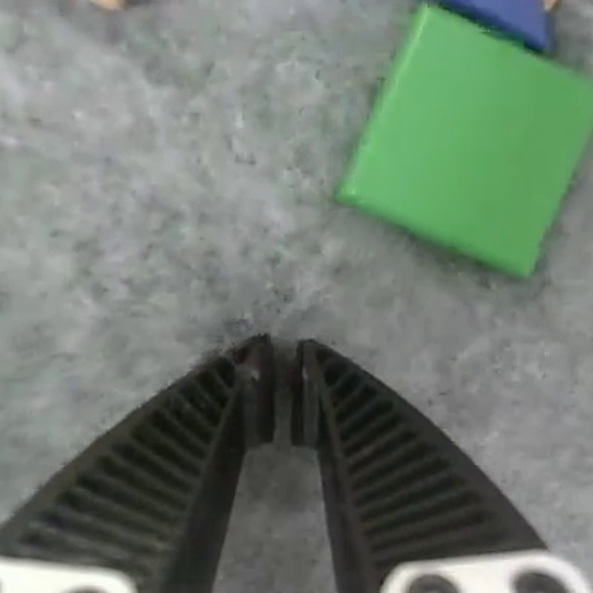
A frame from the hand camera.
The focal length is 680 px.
Q1. Is a leftward sweep from the image centre the one that risks meeting the green square?
A1. no

Q2. After a left-right mirror of this image, would the green square sit in the right or left half?
A2. left

